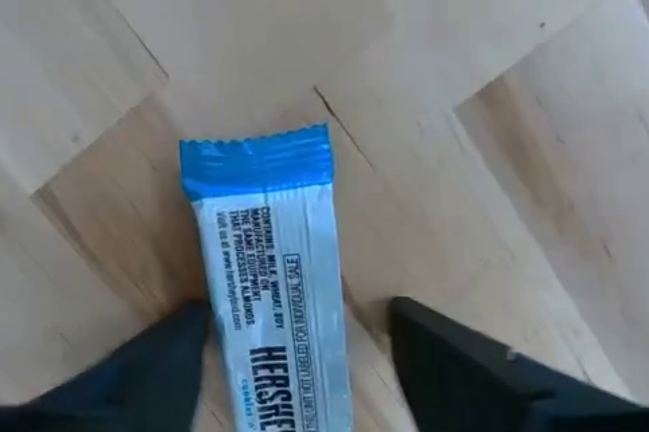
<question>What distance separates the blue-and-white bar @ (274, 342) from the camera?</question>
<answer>Close to 93 millimetres.</answer>
